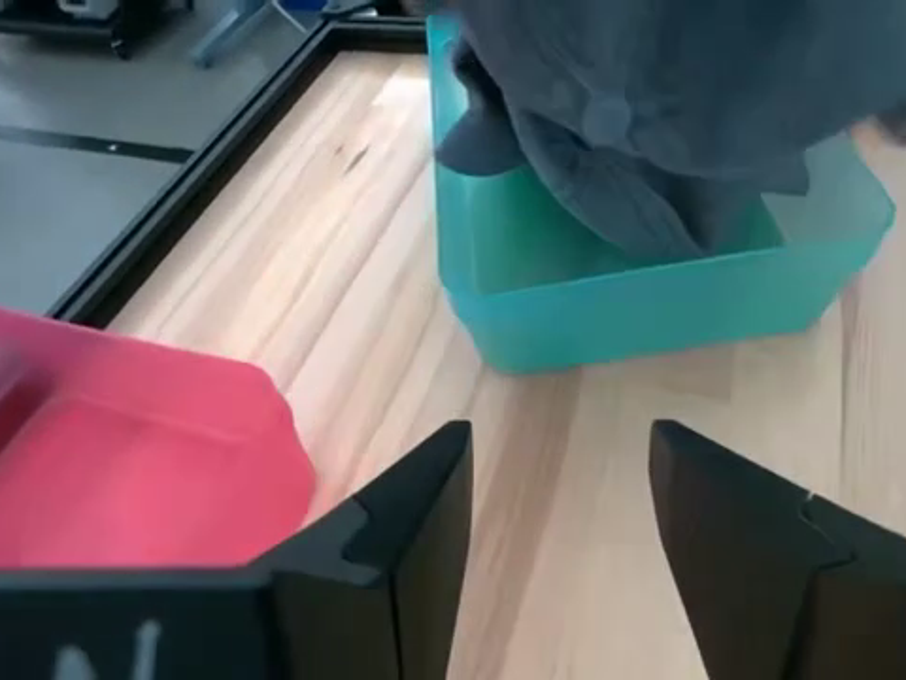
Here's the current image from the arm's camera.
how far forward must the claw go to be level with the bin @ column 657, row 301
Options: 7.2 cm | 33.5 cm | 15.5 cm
15.5 cm
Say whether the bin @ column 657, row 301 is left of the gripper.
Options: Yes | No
No
